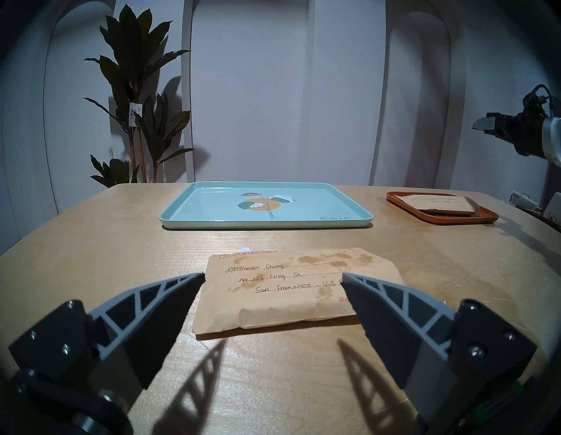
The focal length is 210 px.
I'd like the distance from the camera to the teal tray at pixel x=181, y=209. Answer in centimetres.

approximately 37.5 centimetres

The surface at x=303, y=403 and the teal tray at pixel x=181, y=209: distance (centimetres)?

approximately 34.6 centimetres

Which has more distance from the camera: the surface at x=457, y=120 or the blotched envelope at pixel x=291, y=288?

the surface at x=457, y=120

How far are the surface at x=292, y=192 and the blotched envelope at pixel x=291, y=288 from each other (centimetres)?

approximately 34.4 centimetres

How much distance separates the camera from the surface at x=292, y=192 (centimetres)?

approximately 49.3 centimetres

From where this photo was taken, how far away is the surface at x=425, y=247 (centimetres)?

approximately 28.5 centimetres

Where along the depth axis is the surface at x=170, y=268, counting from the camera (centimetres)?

approximately 22.0 centimetres

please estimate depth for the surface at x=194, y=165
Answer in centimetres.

approximately 155.3 centimetres

